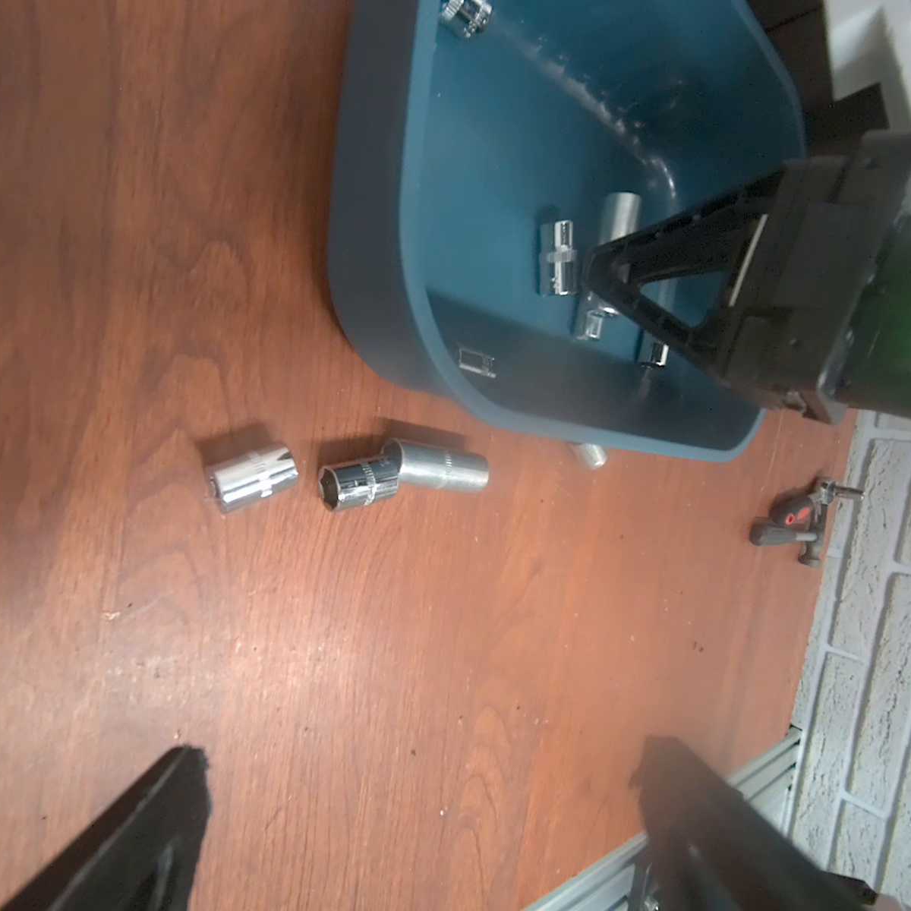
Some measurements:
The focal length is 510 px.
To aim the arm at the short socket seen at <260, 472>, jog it five centimetres left and one centimetre up.
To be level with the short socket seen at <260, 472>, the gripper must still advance eight centimetres.
